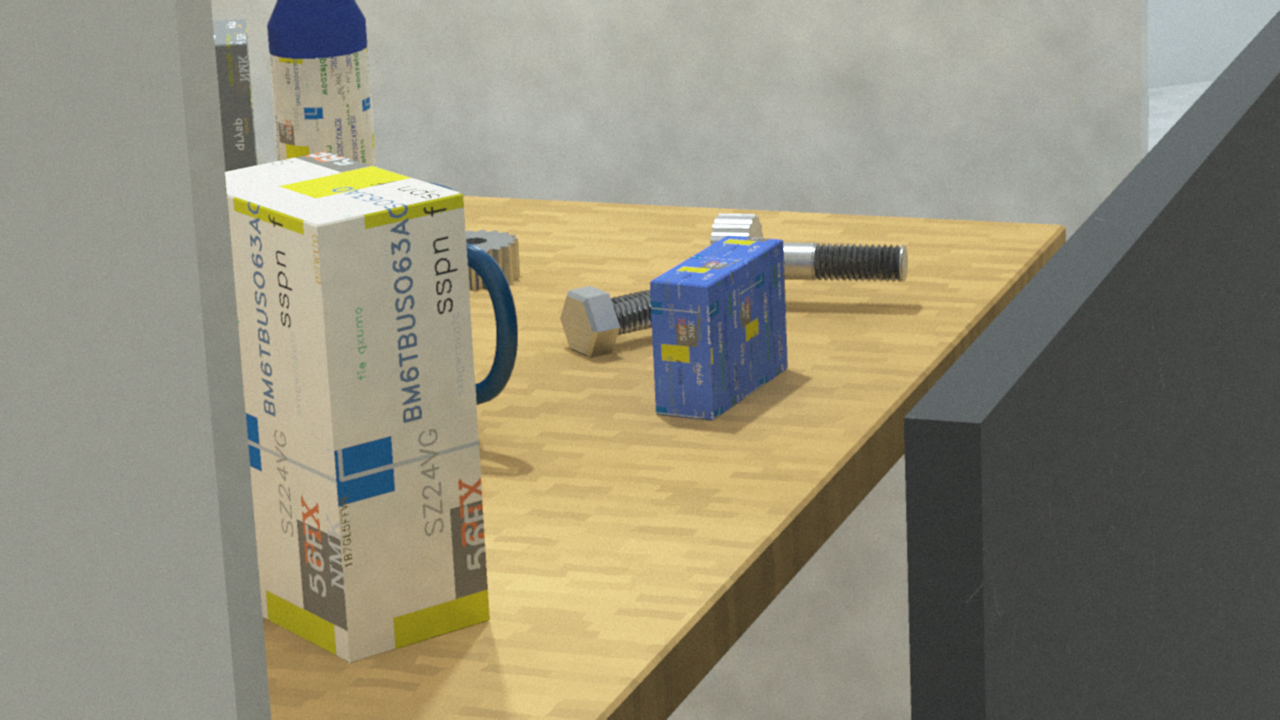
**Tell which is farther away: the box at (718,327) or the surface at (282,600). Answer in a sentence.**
As for the box at (718,327) and the surface at (282,600), the farther away is the box at (718,327).

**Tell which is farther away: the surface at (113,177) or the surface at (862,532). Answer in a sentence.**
As for the surface at (113,177) and the surface at (862,532), the farther away is the surface at (862,532).

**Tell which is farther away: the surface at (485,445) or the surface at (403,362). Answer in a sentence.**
As for the surface at (485,445) and the surface at (403,362), the farther away is the surface at (485,445).

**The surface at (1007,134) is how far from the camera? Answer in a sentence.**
Looking through the camera, the surface at (1007,134) is about 2.05m away.

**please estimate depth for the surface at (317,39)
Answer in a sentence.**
The camera is separated from the surface at (317,39) by 1.96m.

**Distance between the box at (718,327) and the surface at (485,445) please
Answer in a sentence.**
The segment joining the box at (718,327) and the surface at (485,445) has a length of 0.12m.

